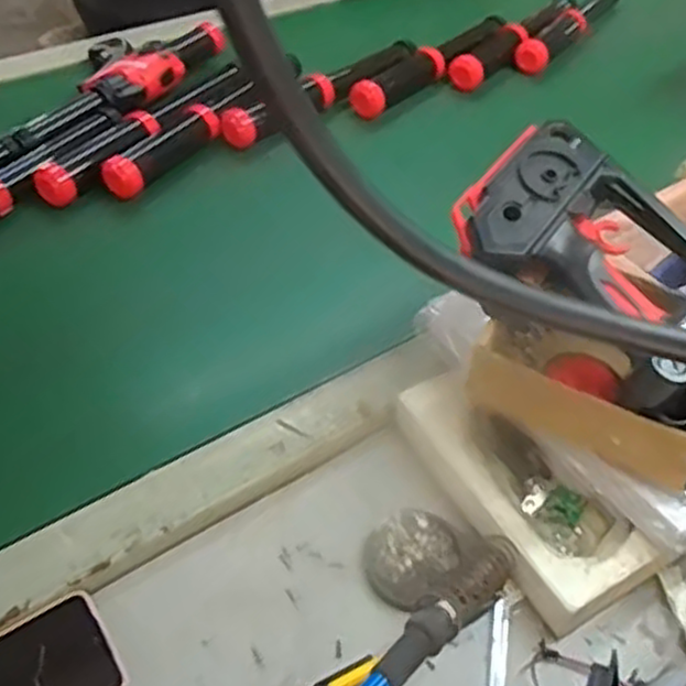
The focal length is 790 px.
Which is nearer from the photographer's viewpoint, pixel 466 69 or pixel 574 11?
pixel 466 69

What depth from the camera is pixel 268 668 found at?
52.5 centimetres

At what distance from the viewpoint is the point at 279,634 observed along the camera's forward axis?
542 millimetres

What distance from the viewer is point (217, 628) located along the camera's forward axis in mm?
540

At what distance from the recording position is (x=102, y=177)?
0.80m

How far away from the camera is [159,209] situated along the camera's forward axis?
825mm

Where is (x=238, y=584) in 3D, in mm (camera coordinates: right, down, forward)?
(-71, 163, 562)

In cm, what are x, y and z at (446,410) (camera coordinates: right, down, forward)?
(8.0, 5.0, 61.1)

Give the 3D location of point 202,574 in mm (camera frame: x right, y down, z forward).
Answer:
(-96, 156, 565)

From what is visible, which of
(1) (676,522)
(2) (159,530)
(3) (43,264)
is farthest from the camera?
(3) (43,264)

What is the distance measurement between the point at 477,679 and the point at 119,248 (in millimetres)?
515

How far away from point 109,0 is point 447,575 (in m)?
1.28

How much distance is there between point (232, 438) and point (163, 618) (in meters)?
0.13

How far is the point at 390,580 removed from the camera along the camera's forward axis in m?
0.56

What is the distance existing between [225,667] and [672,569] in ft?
1.02

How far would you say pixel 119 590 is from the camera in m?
0.56

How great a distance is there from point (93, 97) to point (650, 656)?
2.500 ft

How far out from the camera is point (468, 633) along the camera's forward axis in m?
0.54

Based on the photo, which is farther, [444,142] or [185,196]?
[444,142]

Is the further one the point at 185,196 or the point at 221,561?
the point at 185,196

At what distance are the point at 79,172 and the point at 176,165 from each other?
0.10 m

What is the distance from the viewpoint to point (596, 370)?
550mm

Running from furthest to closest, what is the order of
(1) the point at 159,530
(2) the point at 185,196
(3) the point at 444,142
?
1. (3) the point at 444,142
2. (2) the point at 185,196
3. (1) the point at 159,530
